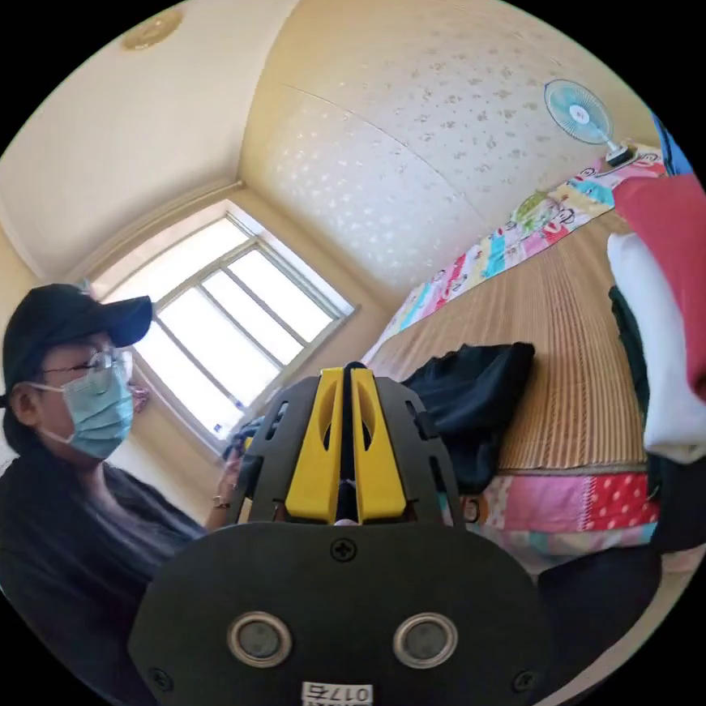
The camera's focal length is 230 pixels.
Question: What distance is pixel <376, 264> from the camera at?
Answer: 2.28m

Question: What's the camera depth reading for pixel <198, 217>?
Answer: 2.09m

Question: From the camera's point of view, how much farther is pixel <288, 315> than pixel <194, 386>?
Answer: 0.62m

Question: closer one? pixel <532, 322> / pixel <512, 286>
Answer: pixel <532, 322>

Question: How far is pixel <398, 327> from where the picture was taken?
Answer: 1.71m

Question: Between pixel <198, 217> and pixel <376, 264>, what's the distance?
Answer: 2.19m

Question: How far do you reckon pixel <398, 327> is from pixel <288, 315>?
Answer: 1.26m

